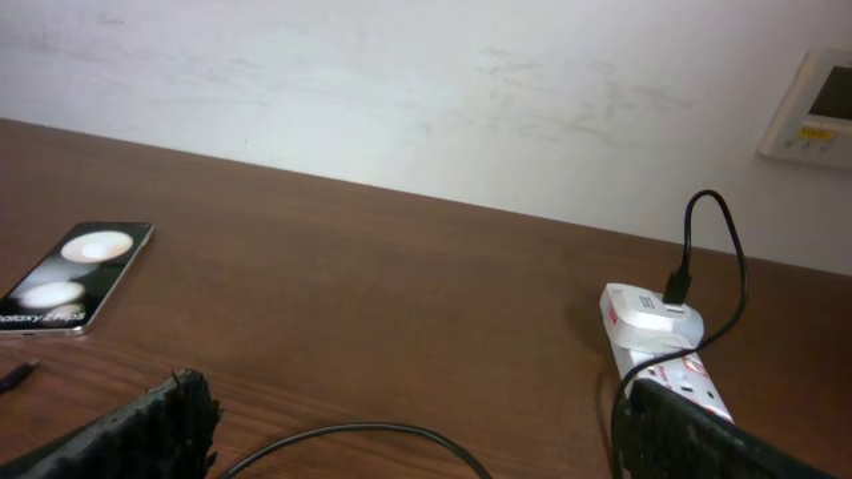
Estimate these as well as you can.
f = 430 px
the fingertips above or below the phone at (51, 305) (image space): below
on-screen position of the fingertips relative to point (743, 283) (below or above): below
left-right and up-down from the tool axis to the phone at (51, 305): 11.4 in to the left / 4.5 in down
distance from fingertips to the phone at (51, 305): 14.8 in
